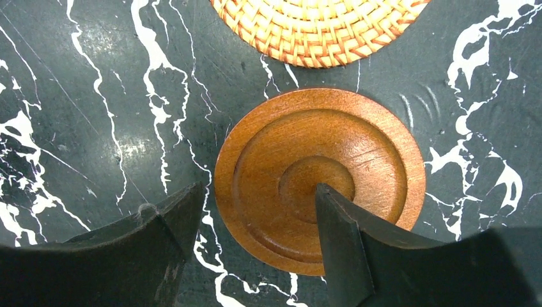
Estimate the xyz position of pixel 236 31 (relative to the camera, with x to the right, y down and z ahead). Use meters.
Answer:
(-0.016, -0.057, 0.125)

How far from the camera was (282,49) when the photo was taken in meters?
0.126

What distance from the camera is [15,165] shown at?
172 mm

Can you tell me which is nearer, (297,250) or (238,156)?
(238,156)

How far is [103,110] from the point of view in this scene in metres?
0.153

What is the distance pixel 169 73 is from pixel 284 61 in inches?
2.36

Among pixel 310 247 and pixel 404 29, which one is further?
pixel 310 247

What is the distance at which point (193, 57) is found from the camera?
0.452ft

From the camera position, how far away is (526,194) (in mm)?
146

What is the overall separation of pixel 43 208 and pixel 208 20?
0.543ft

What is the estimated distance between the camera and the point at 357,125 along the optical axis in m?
0.133

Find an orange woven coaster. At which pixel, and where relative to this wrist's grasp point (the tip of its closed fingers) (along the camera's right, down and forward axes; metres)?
(317,29), offset (0.028, -0.074, -0.028)

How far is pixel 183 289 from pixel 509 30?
0.774ft

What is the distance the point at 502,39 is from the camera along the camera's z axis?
12.2cm

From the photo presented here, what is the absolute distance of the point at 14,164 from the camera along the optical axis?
0.172 metres

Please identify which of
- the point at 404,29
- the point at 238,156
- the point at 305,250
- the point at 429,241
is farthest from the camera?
the point at 305,250

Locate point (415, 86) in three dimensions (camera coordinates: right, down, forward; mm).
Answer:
(69, -33, 132)

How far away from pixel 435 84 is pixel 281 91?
0.242 ft
